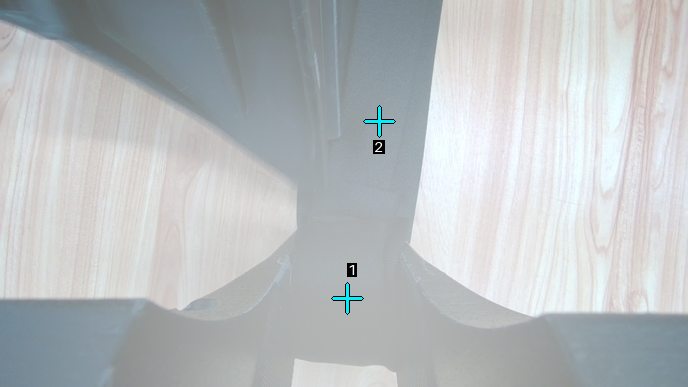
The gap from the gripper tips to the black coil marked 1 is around 1.6 inches.
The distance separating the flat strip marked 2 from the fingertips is 2.1 inches.
